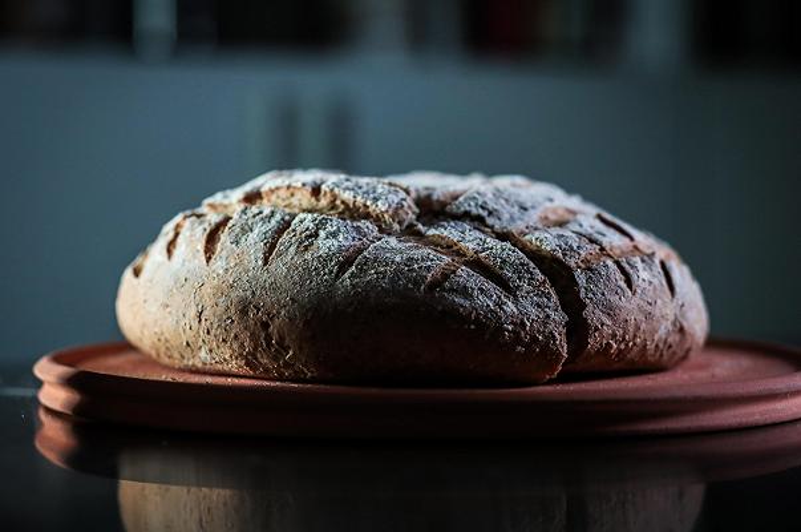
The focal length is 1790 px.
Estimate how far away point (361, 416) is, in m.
0.612
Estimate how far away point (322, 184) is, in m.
0.720
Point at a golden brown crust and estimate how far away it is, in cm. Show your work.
Pixel: (408, 282)
Edges: (125, 278), (699, 290)
Size in pixels = sqrt((699 - 125)^2 + (290 - 278)^2) = 574 px
True size: about 22.0 cm
Distance from the camera = focal length * true size / size in pixels = 1790 * 22.0 / 574 = 68.6 cm
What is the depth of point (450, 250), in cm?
68.6
